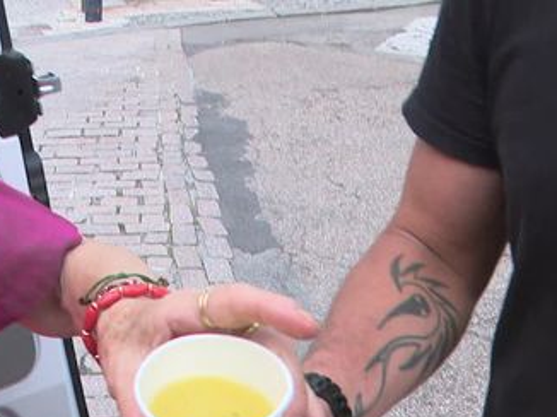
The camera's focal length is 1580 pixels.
<question>Give me the range from the camera to the black bracelet at x=337, y=409. Report lengths in cm. A rough figure will do.</question>
<answer>91 cm</answer>
<question>How long would a straight line from the spot at x=530, y=248 to the black bracelet at x=337, y=409 be? Report lengths in cm. A rough figure will do.</question>
<answer>15 cm</answer>
<question>What depth does the camera see the red beaded bracelet at x=110, y=301 at? Report lengths in cm. A rough figure will do.</question>
<answer>88 cm</answer>
<question>Depth estimate for the spot at x=219, y=416, please. Report lengths in cm. A rough figure will do.</question>
<answer>77 cm</answer>
<question>how far away is the spot at x=356, y=322 from the camera in this shot
Report lengths in cm. A rough figure will do.</question>
<answer>97 cm</answer>
<question>How much distance separates the camera from the spot at x=139, y=287? Report lengths in cm. A rough figure will do.</question>
<answer>89 cm</answer>
<question>Range to the spot at x=530, y=248? Report lengths in cm. A rough figure will do.</question>
<answer>84 cm</answer>
